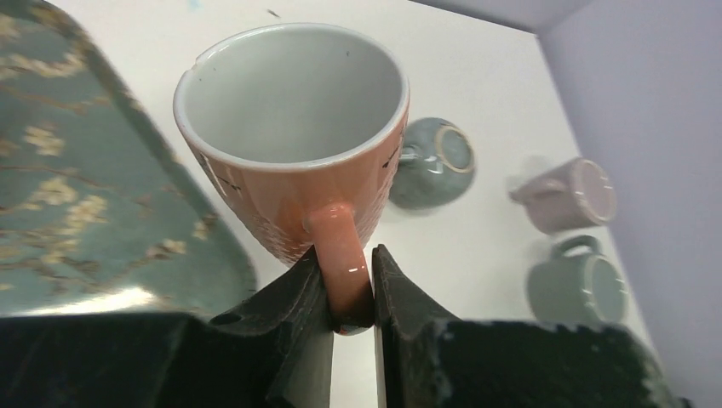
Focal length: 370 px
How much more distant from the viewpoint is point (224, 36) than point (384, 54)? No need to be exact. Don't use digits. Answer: two hundred thirty millimetres
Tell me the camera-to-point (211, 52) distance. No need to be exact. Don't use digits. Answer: one hundred thirty-six millimetres
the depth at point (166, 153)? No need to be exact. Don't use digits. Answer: two hundred ninety-nine millimetres
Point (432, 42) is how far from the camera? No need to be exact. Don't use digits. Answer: five hundred fifty-one millimetres
